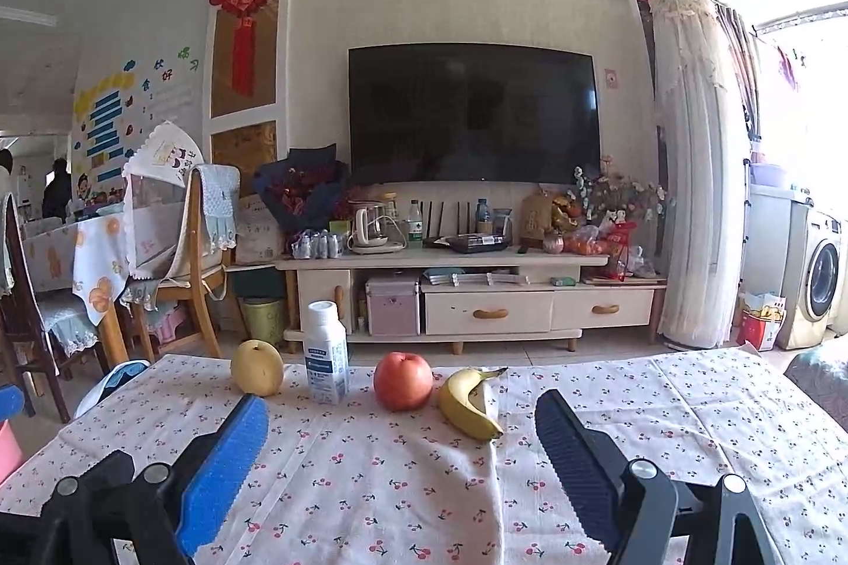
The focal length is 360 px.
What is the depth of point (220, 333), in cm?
187.7
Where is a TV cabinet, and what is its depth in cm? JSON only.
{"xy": [461, 298], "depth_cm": 149.2}
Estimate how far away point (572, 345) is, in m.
1.54
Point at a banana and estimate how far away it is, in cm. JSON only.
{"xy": [464, 406], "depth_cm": 41.1}
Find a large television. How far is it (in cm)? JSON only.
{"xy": [473, 115], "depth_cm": 151.6}
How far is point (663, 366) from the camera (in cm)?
49.5
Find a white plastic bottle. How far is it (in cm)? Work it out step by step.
Pixel: (325, 353)
Edge pixels: (303, 354), (347, 350)
Span in pixels = √((347 - 303)² + (354 - 350)²) = 44 px
True span ≈ 5.9 cm
Distance = focal length · true span / span in pixels = 360 · 5.9 / 44 = 48.3 cm
